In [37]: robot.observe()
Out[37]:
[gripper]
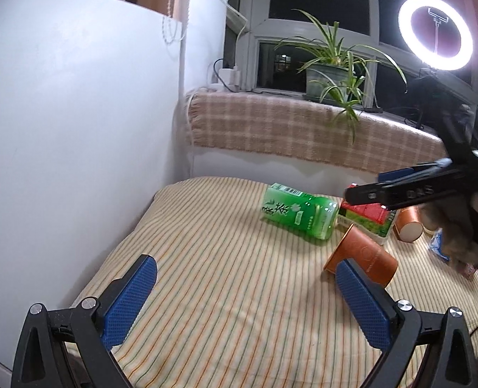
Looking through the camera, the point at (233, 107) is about 468 mm away.
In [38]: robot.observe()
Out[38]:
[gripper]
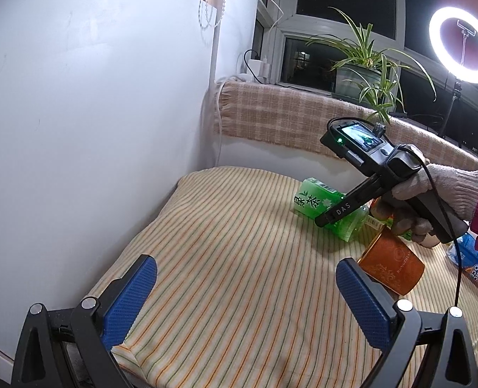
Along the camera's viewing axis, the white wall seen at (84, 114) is 198 mm out.
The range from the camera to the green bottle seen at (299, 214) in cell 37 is 316 mm.
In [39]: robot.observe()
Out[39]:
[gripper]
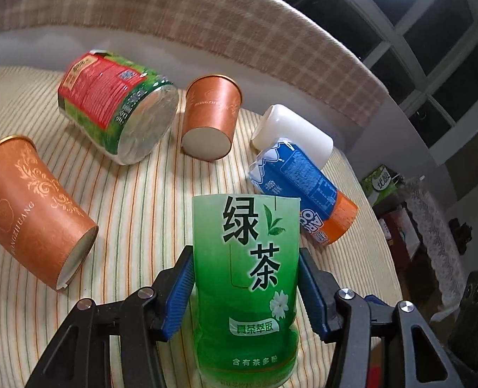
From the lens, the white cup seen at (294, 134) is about 253 mm away.
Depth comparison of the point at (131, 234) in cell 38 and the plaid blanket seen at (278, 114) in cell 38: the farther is the plaid blanket seen at (278, 114) in cell 38.
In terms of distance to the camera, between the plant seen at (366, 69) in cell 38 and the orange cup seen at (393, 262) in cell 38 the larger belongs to the plant.
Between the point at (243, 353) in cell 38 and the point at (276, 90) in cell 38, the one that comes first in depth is the point at (243, 353) in cell 38.
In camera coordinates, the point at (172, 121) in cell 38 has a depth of 384 mm.
